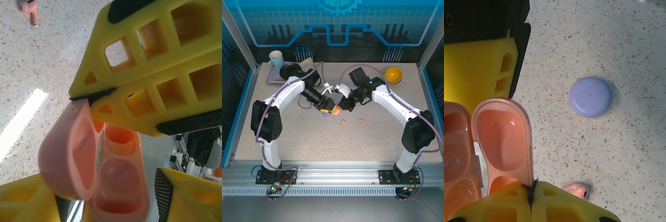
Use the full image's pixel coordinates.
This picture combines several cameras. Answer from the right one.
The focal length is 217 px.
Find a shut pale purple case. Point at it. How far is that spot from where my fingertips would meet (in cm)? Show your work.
Where the fingertips would meet: pixel (531, 193), depth ≈ 9.3 cm
Shut pale purple case: pixel (589, 96), depth ≈ 24.9 cm
Ahead = object depth - fingertip depth = 24.9 - 9.3 = 15.6 cm
Right of the fingertips ≈ 6.9 cm
Down from the fingertips ≈ -5.4 cm
Total distance = √(ahead² + right² + down²) = √(15.6² + 6.9² + (-5.4)²) = 17.9 cm
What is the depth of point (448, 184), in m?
0.093
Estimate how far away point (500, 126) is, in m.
0.088
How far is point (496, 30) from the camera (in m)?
0.087
